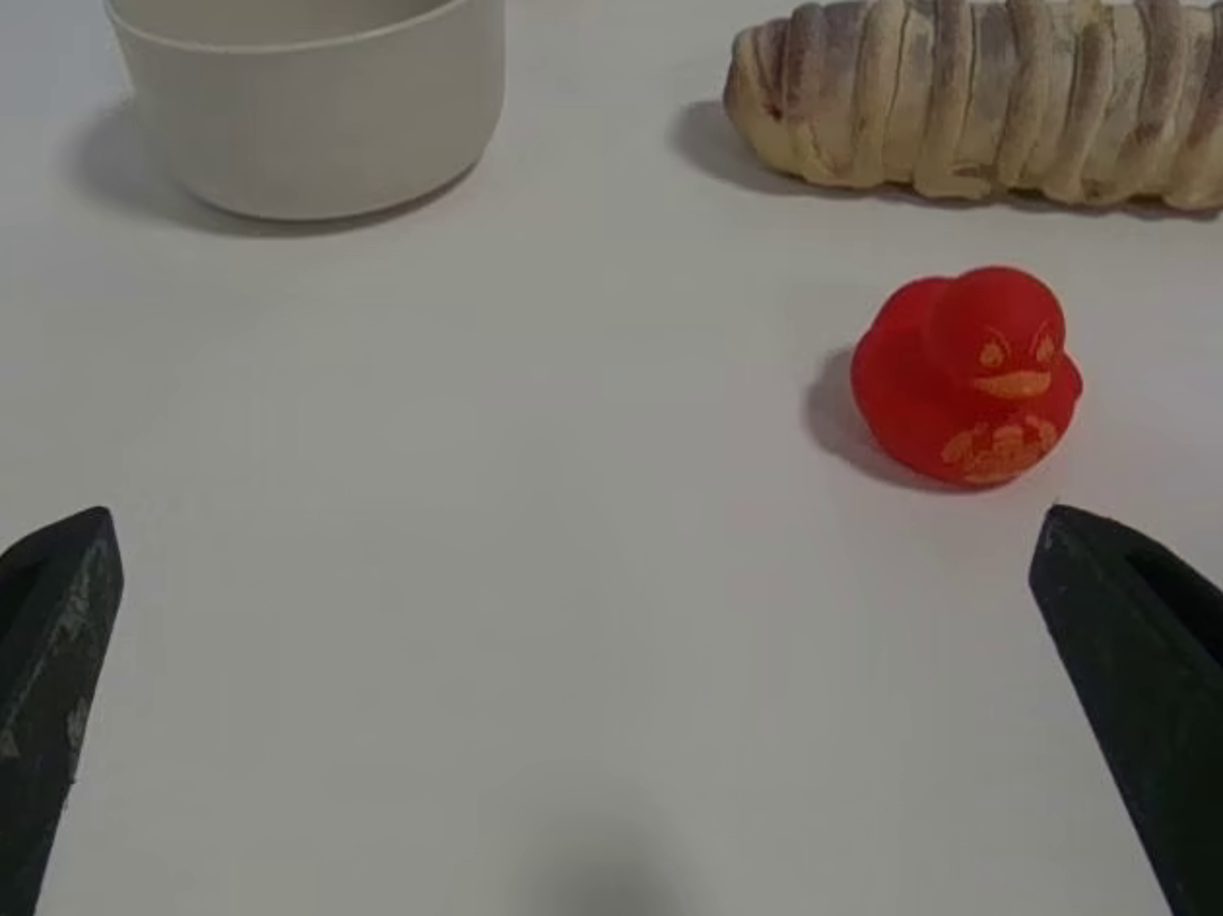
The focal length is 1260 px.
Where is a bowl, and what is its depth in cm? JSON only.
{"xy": [307, 51], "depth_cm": 30.8}
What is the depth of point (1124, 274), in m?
0.31
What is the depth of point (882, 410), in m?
0.26
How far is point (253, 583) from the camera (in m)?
0.26
